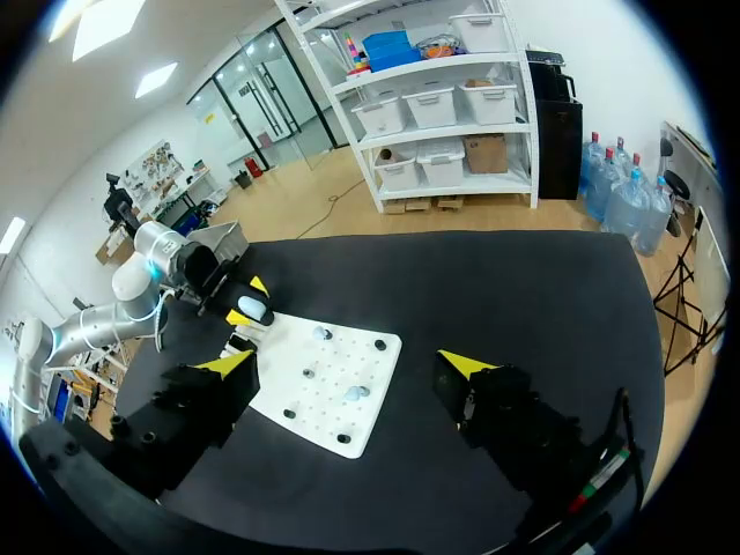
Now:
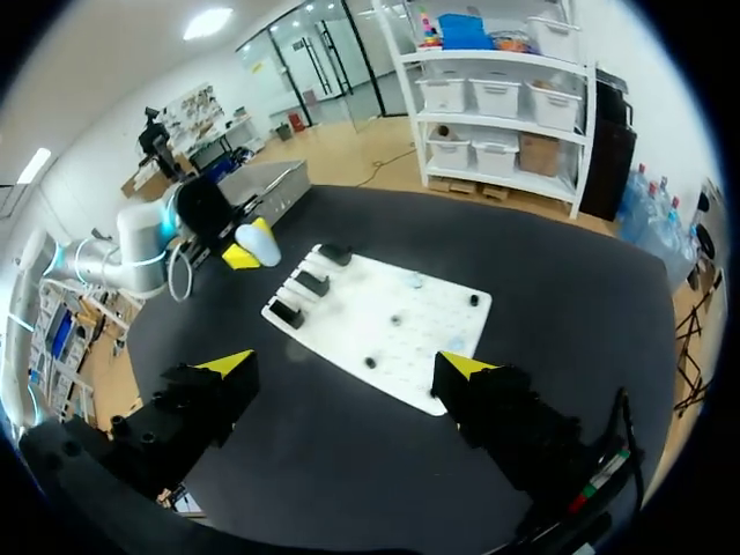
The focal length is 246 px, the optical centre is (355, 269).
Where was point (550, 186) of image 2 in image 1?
[505, 182]
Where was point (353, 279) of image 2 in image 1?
[277, 336]
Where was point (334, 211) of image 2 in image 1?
[266, 269]
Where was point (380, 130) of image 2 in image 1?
[332, 163]
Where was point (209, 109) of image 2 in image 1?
[169, 166]
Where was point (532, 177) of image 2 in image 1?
[484, 178]
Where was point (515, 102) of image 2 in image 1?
[451, 108]
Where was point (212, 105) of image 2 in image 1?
[171, 162]
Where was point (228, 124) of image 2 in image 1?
[188, 179]
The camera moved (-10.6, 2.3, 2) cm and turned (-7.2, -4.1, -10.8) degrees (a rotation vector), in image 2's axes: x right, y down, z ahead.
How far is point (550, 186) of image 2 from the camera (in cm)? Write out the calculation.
Match in image 1: (505, 182)
Lens distortion: too large to triangulate
Depth: about 114.2 cm
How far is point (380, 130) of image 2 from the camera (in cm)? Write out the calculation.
Match in image 1: (332, 163)
Lens distortion: too large to triangulate
Depth: about 285.9 cm
